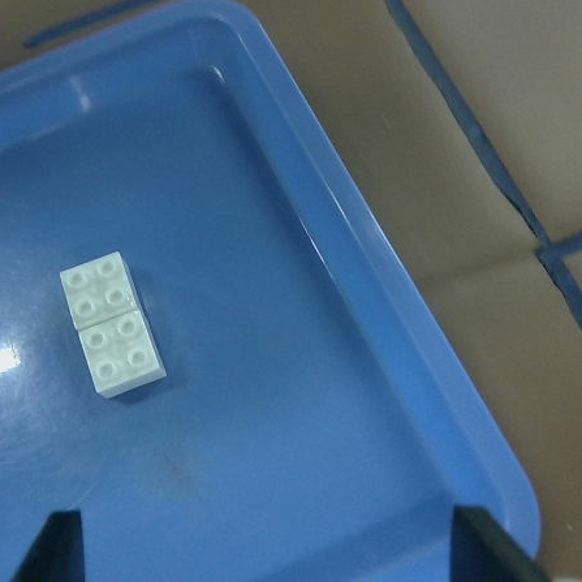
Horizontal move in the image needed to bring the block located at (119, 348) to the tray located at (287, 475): right.
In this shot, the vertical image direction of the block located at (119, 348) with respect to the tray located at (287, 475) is up.
